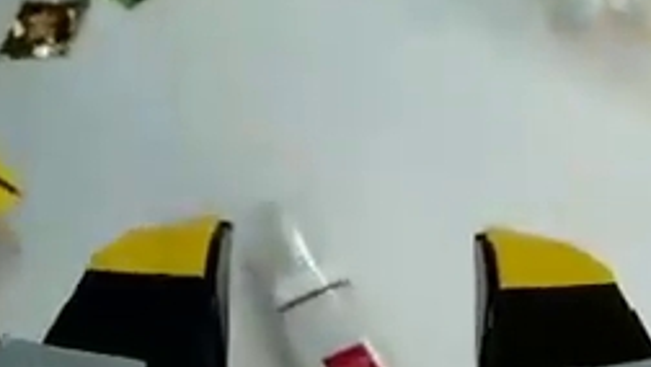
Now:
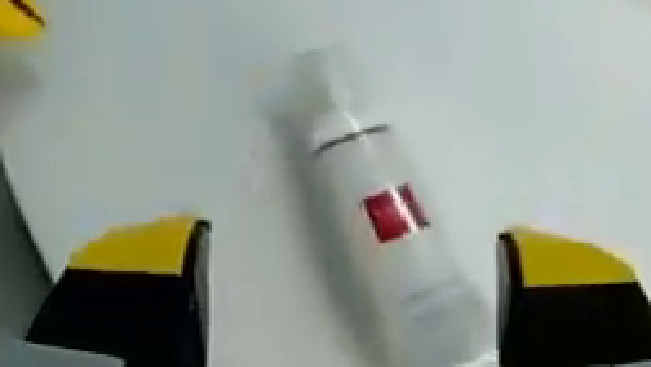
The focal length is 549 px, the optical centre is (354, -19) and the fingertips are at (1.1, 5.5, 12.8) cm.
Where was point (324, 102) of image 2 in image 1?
[285, 258]
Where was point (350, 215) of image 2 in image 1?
out of view
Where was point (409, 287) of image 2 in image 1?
out of view
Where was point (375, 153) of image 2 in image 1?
[340, 305]
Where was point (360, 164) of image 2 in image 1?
[324, 318]
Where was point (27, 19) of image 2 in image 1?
out of view
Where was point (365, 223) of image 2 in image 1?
out of view
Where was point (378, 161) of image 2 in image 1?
[342, 313]
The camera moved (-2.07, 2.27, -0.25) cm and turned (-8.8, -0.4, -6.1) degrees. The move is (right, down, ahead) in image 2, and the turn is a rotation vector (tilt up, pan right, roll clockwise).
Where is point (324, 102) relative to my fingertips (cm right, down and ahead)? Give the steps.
In image 1: (285, 258)
Lens distortion: too large to triangulate
Depth ≈ 18.2 cm
Right of the camera = (x - centre x) * depth / focal length = (324 - 354) * 18.2 / 549 = -1.0 cm
Down from the camera = (y - centre y) * depth / focal length = (102 - (-19)) * 18.2 / 549 = 4.0 cm
Offset = (right, down, depth) - fingertips = (-1.0, 4.0, 18.2) - (1.1, 5.5, 12.8) = (-2.1, -1.5, 5.4) cm
Between the fingers? no
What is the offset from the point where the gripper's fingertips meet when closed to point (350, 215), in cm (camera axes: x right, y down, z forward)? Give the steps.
In image 1: out of view, so can't triangulate
Depth ≈ 14.9 cm
Right of the camera ≈ -0.1 cm
Down from the camera ≈ 6.8 cm
Offset = (right, down, depth) - fingertips = (-0.1, 6.8, 14.9) - (1.1, 5.5, 12.8) = (-1.2, 1.3, 2.1) cm
Between the fingers? no
